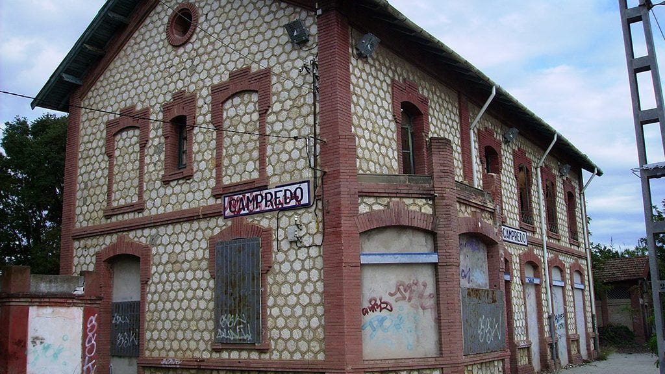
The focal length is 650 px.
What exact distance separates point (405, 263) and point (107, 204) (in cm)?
786

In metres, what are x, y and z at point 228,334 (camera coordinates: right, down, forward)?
(-2.05, 2.89, 12.84)

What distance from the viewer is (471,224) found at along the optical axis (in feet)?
45.3

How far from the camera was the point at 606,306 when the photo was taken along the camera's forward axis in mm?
30281

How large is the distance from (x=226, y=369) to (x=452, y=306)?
4568 mm

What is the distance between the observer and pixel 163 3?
1599 centimetres

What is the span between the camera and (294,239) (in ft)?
39.9

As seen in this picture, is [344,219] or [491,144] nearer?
[344,219]

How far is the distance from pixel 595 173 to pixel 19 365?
73.3ft

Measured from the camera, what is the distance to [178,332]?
13.9 m

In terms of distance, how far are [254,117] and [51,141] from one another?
628 inches

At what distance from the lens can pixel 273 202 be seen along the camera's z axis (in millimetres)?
12656

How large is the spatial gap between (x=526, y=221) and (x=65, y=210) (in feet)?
43.8

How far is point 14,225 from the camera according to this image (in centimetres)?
2591

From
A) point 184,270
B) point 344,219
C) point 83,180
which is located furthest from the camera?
point 83,180

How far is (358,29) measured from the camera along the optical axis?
42.7 feet

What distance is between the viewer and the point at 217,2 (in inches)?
574

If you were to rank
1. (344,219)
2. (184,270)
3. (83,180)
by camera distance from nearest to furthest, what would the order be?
1. (344,219)
2. (184,270)
3. (83,180)

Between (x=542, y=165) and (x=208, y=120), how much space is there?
12700mm

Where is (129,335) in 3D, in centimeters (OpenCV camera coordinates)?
(-467, 341, 1502)

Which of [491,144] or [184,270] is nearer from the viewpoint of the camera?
[184,270]

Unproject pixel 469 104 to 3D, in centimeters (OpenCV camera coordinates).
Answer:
(356, -214, 1702)

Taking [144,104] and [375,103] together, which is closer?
[375,103]
